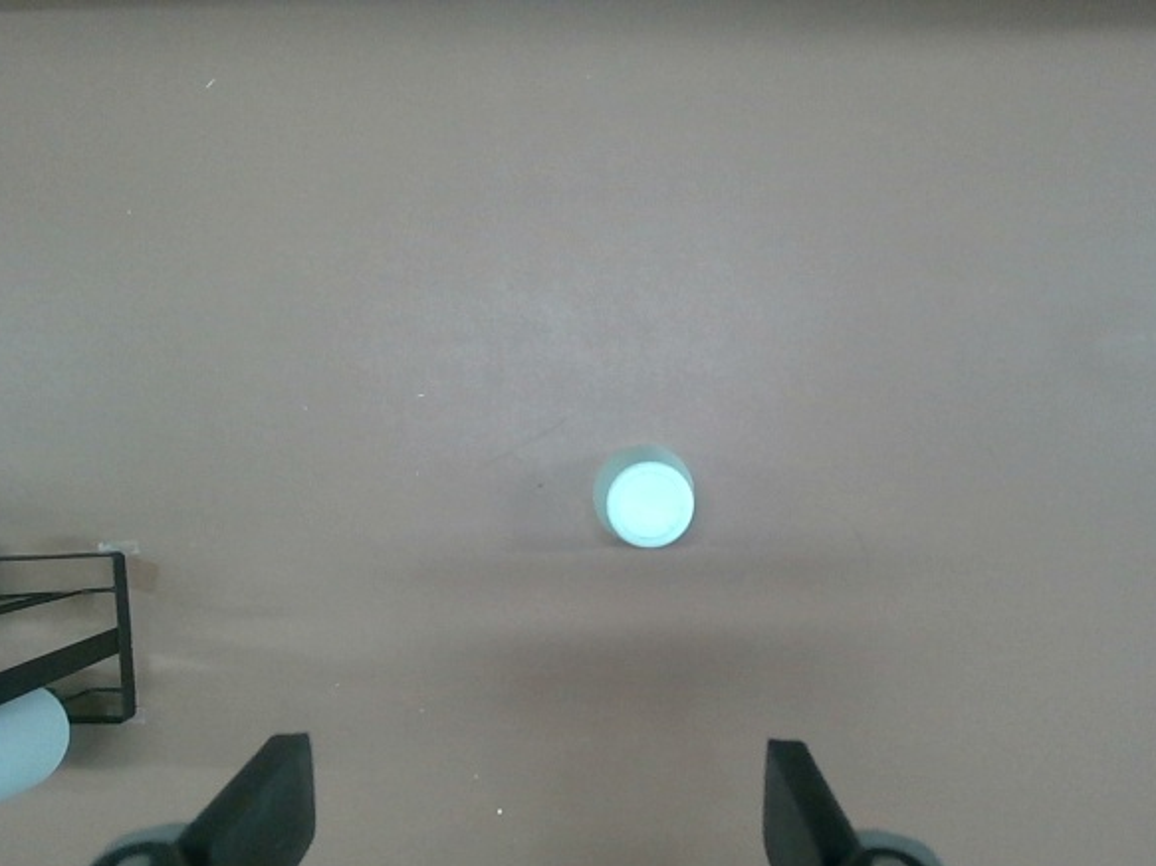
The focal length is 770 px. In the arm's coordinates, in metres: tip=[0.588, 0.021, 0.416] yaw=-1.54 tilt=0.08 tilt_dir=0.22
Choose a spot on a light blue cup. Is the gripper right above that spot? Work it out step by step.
Light blue cup: pixel (643, 490)
Spot straight below the gripper: (587, 539)
Gap right in the picture ~ 0.037 m
Gap up in the picture ~ 0.041 m
Picture right, in the arm's axes = (cos(yaw), sin(yaw)) = (cos(-1.54), sin(-1.54)) = (0.031, -1.000)
Picture up, in the arm's axes = (-sin(yaw), cos(yaw)) = (1.000, 0.031)
Move = gap right * picture right + gap up * picture up = 0.037 * (0.031, -1.000) + 0.041 * (1.000, 0.031) = (0.042, -0.036) m
Target = tip + move = (0.588, 0.021) + (0.042, -0.036) = (0.630, -0.015) m
Length of the move = sqrt(0.042**2 + (-0.036)**2) = 0.055 m
Lined up (within 0.02 m)? 0.055 >= 0.02, so no
